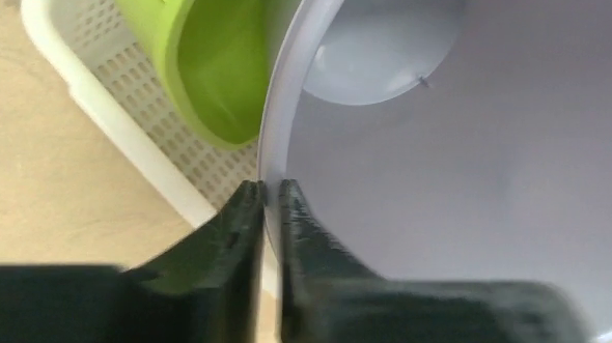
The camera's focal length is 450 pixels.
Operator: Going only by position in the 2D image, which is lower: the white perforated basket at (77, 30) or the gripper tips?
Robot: the gripper tips
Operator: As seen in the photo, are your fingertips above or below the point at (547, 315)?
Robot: above
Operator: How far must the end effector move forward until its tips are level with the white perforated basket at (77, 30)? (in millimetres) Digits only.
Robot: 150
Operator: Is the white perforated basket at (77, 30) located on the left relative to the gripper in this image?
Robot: yes
